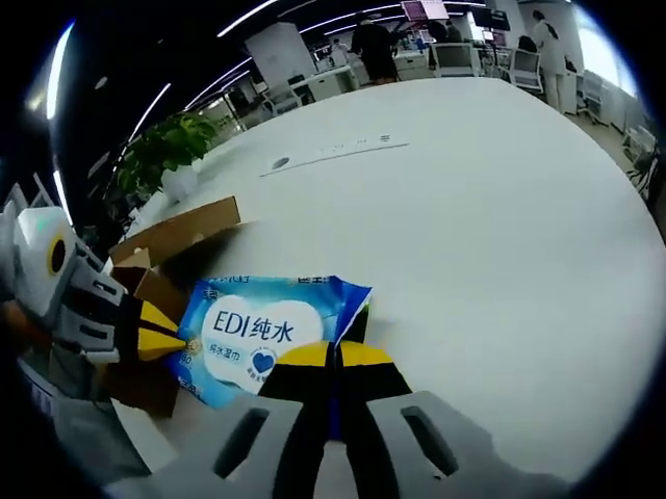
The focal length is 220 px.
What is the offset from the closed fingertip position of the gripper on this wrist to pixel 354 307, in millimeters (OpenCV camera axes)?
(2, -17, 5)

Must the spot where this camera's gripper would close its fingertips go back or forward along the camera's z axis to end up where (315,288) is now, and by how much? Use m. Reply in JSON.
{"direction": "forward", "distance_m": 0.019}

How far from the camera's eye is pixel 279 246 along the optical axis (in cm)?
24.6

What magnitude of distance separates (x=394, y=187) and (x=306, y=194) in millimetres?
122

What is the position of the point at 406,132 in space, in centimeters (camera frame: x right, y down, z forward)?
(12.5, -19.5, 32.7)

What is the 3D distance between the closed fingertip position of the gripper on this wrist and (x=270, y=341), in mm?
54

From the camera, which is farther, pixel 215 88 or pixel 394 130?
pixel 215 88

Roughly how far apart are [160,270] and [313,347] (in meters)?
0.191

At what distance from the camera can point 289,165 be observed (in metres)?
0.394

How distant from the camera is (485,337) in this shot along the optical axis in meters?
0.110

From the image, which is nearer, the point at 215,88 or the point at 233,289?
the point at 233,289

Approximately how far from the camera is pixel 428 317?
137 millimetres

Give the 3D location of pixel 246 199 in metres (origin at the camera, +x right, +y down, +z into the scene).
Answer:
(-0.159, -0.085, 0.371)

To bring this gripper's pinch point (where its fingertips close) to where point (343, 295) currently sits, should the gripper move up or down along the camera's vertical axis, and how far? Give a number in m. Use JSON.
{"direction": "up", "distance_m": 0.022}

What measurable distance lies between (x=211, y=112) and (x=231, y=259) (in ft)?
21.030

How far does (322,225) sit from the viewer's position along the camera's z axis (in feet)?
0.797

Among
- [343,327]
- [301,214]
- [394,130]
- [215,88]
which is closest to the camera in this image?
[343,327]

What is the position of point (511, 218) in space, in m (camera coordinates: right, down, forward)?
(0.167, -0.025, 0.155)

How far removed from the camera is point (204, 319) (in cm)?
16.1

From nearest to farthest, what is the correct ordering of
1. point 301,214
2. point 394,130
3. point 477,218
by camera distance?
point 477,218
point 301,214
point 394,130

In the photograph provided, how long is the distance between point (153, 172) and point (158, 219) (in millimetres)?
268

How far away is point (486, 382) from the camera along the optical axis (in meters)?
0.092

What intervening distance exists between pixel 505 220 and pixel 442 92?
51.9cm

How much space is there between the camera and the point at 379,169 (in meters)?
0.274

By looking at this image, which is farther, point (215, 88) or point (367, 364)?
point (215, 88)

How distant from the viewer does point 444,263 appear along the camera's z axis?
0.520 ft

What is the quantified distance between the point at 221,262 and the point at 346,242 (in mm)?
179
